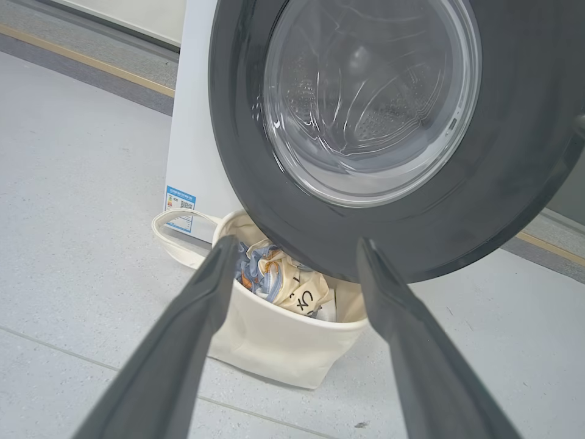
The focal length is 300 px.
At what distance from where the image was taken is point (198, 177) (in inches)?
24.77

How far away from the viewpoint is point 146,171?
0.932 meters

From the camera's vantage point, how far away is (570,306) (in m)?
1.070

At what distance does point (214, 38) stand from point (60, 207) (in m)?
0.577

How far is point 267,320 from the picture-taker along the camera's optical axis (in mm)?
449

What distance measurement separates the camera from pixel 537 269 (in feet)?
3.993

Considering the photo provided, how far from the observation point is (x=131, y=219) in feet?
2.506

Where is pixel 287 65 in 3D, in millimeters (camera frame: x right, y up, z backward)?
(-9, 256, -490)

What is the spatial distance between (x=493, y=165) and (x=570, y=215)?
5.620 feet

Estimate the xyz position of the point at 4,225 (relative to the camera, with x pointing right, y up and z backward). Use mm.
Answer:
(-624, -13, -644)

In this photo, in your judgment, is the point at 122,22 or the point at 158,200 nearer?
the point at 158,200

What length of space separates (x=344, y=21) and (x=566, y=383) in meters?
1.068

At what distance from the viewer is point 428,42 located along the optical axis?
1.361ft

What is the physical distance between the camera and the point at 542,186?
0.821 ft

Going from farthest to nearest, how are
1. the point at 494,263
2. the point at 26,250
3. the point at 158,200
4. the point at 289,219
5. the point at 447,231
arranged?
the point at 494,263
the point at 158,200
the point at 26,250
the point at 289,219
the point at 447,231

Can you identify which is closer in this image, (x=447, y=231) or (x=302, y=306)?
(x=447, y=231)

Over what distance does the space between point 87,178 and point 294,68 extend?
0.675 meters
